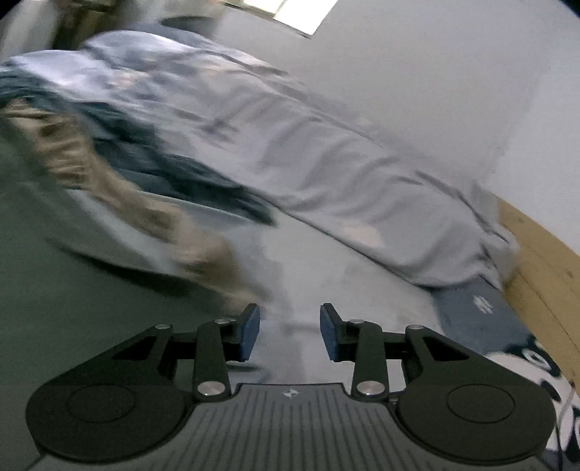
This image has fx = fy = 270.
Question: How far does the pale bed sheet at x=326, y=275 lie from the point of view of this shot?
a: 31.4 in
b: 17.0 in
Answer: b

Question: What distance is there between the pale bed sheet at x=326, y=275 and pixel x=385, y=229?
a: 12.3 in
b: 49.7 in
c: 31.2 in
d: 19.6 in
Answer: a

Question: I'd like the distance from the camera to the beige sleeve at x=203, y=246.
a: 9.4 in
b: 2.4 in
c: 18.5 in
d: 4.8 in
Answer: a

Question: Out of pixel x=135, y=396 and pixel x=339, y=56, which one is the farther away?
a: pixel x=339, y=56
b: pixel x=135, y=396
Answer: a

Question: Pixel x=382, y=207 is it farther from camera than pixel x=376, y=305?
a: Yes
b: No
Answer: a

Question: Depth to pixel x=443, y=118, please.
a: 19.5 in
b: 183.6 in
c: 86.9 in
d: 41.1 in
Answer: d

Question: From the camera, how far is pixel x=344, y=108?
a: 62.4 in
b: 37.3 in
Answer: b

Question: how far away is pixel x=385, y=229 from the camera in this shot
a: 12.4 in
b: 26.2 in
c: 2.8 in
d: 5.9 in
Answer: b

